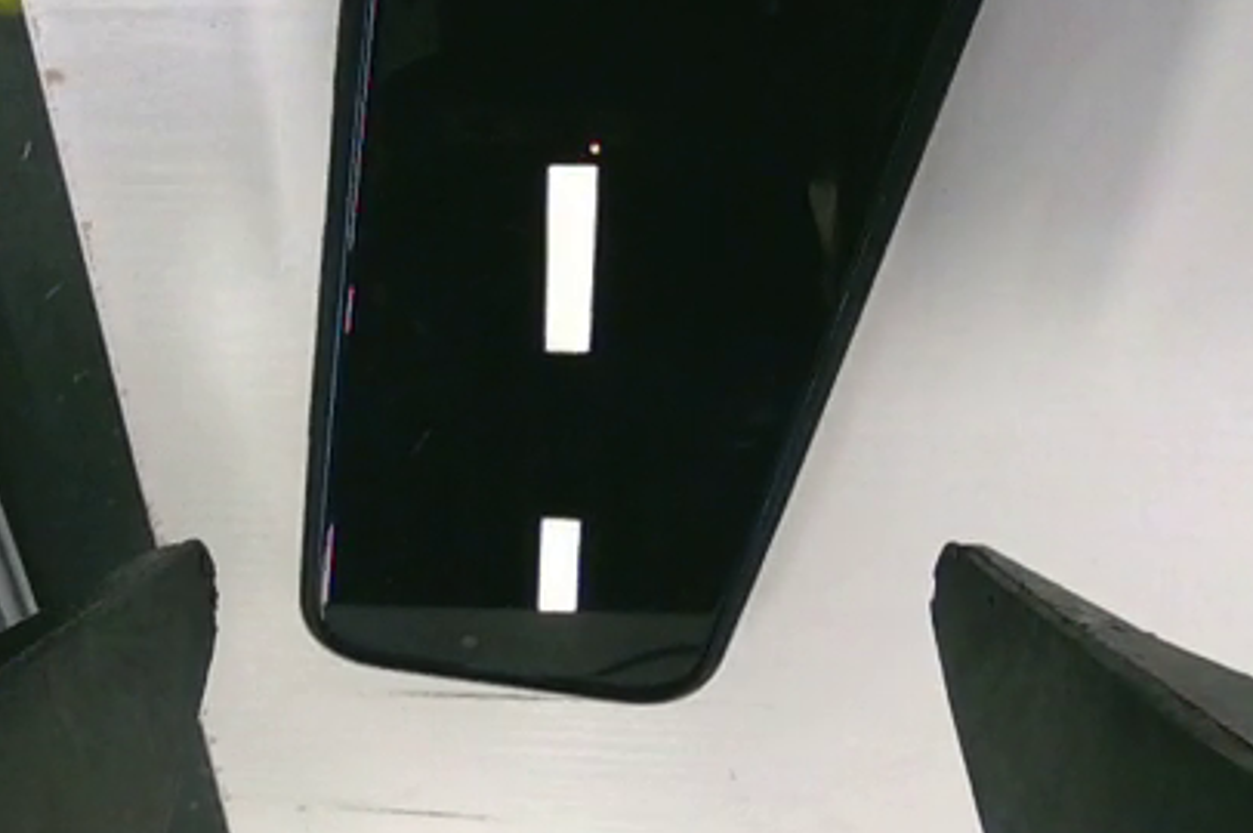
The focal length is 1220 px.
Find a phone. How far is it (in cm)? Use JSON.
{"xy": [661, 1], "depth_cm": 15.1}
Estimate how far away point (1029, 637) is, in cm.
11.7
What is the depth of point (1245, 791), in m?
0.079
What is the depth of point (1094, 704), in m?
0.102
